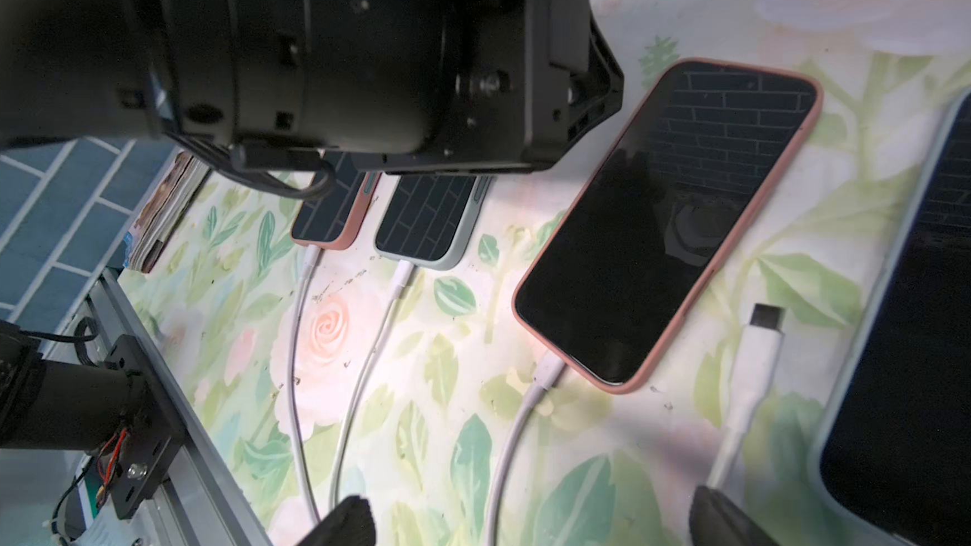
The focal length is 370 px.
The distance between the camera and the dark phone at column 936, row 446 comes out to 10.8 cm.
Aligning the TCP with the dark phone at column 936, row 446 requires a shift to the right.
Along the gripper's pointing direction, the pink-cased phone at column 803, row 131 lies ahead of the fingertips by 10.5 cm.
Relative to the end effector, the pink-cased phone at column 803, row 131 falls on the right.
For the fingers to point right at the pink-cased phone at column 803, row 131, the wrist-cam view says move up.
